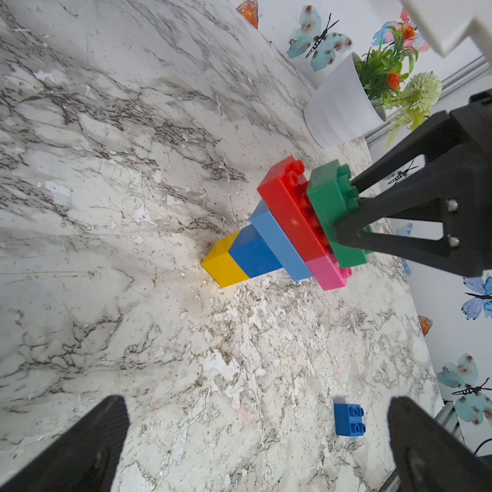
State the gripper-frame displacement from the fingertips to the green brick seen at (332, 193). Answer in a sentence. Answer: Seen from the gripper's frame, the fingertips reach the green brick seen at (332, 193) by moving 4.4 cm to the right, 4.4 cm up and 9.3 cm forward.
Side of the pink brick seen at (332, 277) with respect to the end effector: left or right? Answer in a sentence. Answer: Relative to the gripper, the pink brick seen at (332, 277) is on the right.
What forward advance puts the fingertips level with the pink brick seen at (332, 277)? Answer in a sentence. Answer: The pink brick seen at (332, 277) lies ahead of the gripper tips, along the gripper axis, by 10.5 cm.
